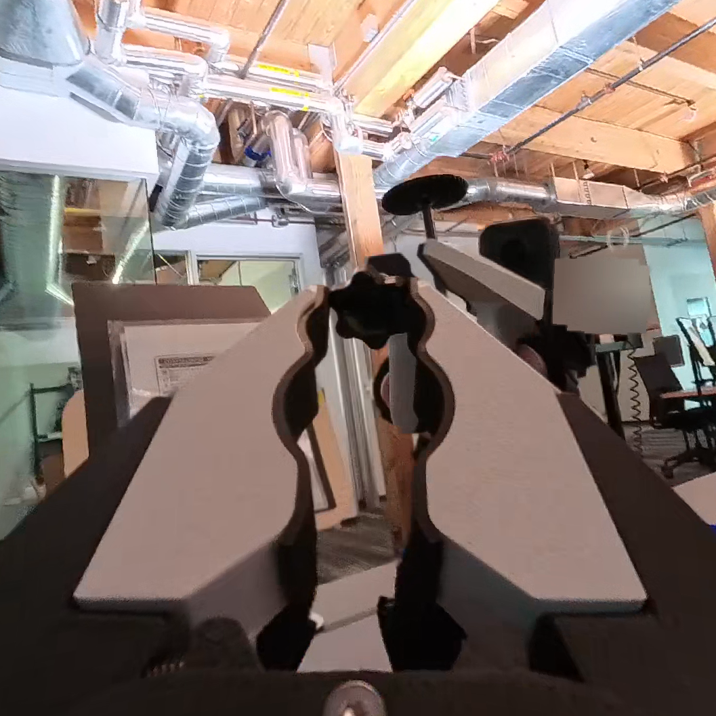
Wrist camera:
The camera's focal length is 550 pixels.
Estimate the camera's range to the point at x=158, y=509. No need to be exact. Don't use digits.
=> eight centimetres
Ranking the point at x=61, y=477 and the point at x=498, y=538 by distance from the camera, which comes out farther?
=> the point at x=61, y=477
What's the length of the vector from the point at x=158, y=509 to the point at x=498, y=538? No need to be exact. Don't use digits.
=> five centimetres
i need the depth for the point at x=56, y=475
No need to be exact. Don't use digits.
=> two hundred sixty-two centimetres
Camera distance of the point at x=192, y=416? No need to be exact. Don't use digits.
=> nine centimetres
